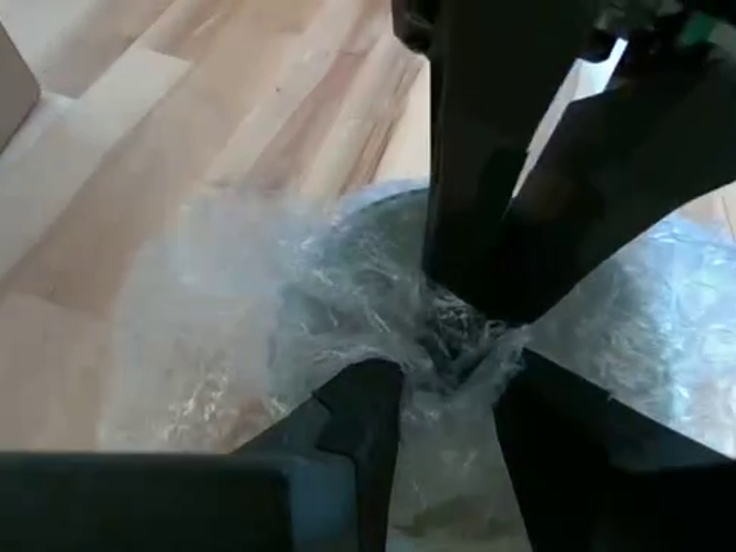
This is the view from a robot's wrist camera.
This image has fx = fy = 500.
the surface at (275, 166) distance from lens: 24.5 cm
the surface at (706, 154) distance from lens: 8.1 cm
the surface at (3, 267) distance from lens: 21.1 cm
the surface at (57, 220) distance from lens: 22.4 cm
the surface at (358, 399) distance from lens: 7.6 cm
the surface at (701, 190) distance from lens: 8.5 cm
